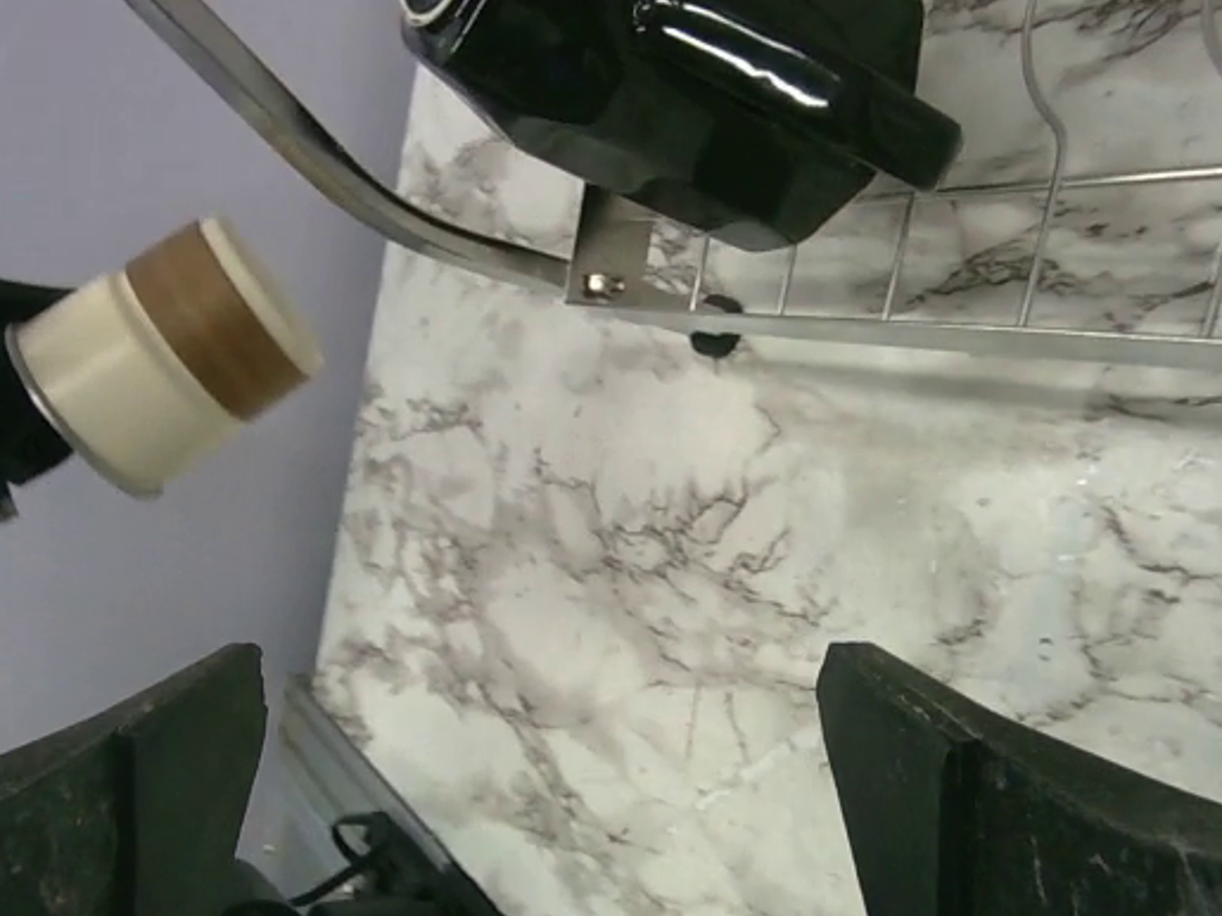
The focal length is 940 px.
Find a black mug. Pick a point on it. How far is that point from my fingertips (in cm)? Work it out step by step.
Where the fingertips would meet: at (542, 660), depth ≈ 14.9 cm
Black mug: at (732, 100), depth ≈ 21.0 cm
Forward = object depth - fingertip depth = 21.0 - 14.9 = 6.1 cm
Right of the fingertips ≈ 4.0 cm
Down from the fingertips ≈ -11.9 cm
Straight-line distance = √(forward² + right² + down²) = √(6.1² + 4.0² + (-11.9)²) = 14.0 cm
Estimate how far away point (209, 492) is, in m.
0.653
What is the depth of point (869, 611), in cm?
29.0
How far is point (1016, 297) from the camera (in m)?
0.259
